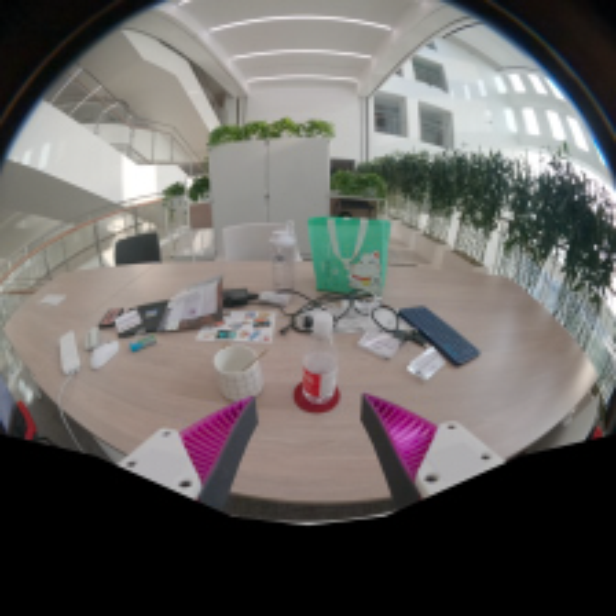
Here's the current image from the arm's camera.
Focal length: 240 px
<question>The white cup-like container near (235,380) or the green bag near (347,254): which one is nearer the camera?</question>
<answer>The white cup-like container</answer>
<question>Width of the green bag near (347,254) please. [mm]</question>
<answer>240 millimetres</answer>
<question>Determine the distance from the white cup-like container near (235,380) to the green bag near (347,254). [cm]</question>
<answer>52 centimetres</answer>
